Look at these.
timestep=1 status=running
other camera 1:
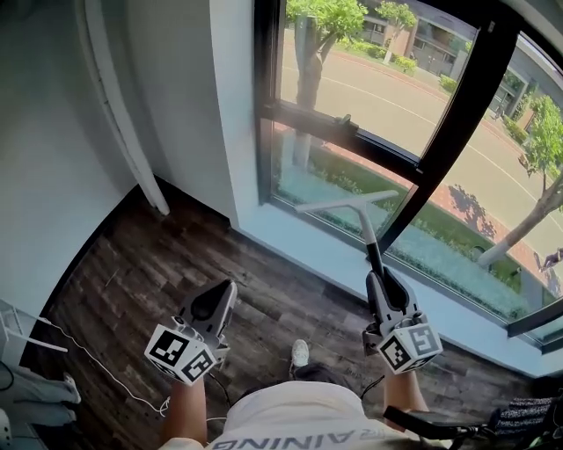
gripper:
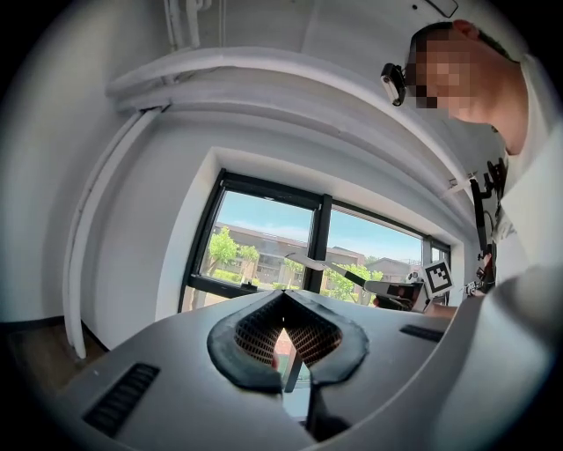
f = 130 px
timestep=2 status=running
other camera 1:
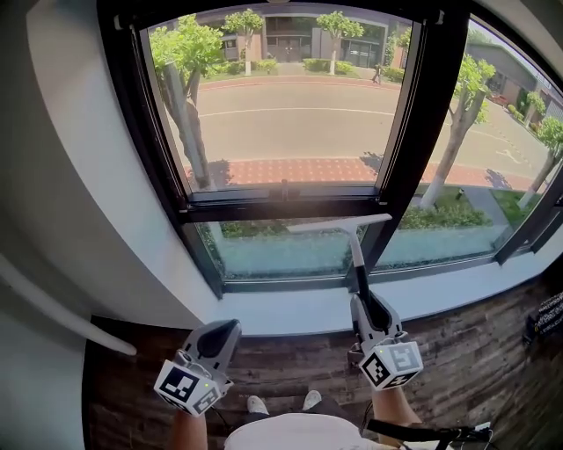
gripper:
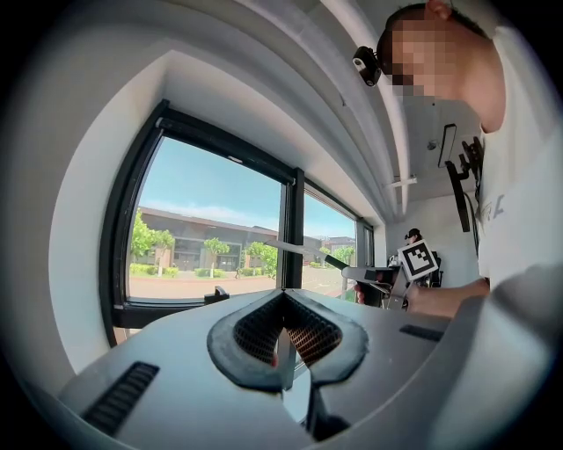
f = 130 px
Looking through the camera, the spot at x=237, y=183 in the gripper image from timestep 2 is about 0.75 m away.
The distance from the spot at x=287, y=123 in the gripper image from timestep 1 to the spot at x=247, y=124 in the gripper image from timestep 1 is 0.30 m.
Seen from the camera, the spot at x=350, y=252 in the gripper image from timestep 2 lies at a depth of 1.82 m.
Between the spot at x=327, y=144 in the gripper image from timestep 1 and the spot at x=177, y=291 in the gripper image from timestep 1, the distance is 1.48 m.
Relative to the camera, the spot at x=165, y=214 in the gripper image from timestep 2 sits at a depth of 0.48 m.
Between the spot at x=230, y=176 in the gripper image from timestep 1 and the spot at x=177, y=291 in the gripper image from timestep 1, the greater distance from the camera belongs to the spot at x=230, y=176 in the gripper image from timestep 1.
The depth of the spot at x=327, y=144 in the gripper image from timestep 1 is 0.88 m.
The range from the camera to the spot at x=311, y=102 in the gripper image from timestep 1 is 0.56 m.
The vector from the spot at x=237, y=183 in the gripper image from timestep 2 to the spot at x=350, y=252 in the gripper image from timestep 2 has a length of 1.79 m.
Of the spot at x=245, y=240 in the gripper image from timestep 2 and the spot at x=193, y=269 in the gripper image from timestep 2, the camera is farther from the spot at x=245, y=240 in the gripper image from timestep 2.
